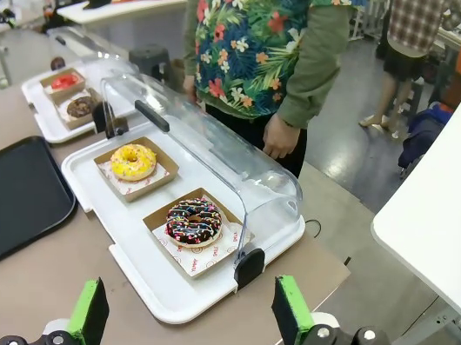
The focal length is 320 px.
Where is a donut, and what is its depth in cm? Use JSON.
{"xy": [193, 226], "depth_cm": 50.7}
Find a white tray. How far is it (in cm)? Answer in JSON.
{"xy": [176, 296], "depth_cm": 45.2}
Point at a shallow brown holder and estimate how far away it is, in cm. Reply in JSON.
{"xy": [163, 159], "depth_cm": 64.1}
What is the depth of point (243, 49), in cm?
69.2
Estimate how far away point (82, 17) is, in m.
1.643
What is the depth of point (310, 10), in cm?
56.1
